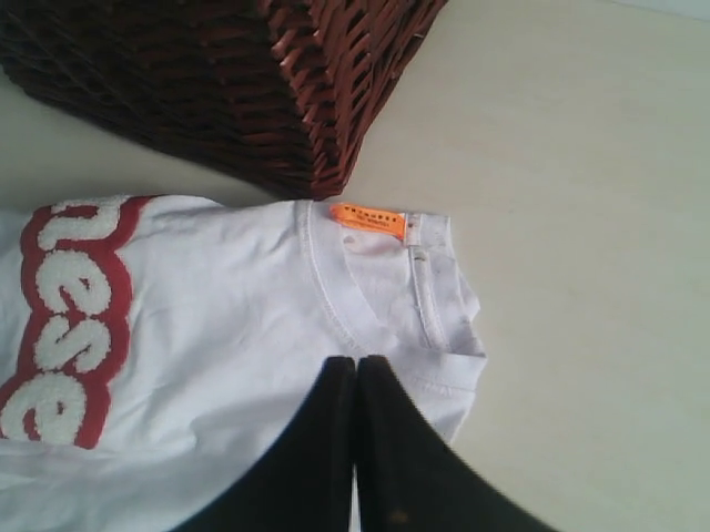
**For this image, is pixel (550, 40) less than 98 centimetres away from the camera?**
yep

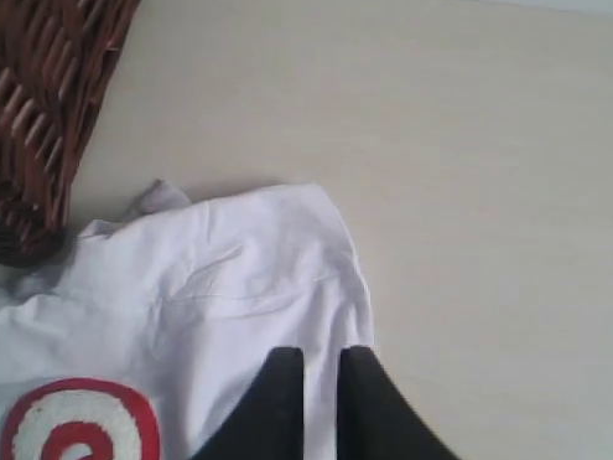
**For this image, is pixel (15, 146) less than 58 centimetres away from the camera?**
yep

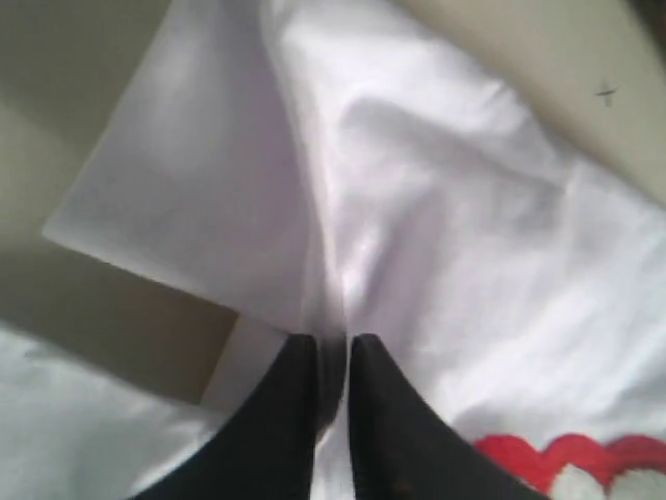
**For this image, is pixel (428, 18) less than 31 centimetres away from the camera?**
yep

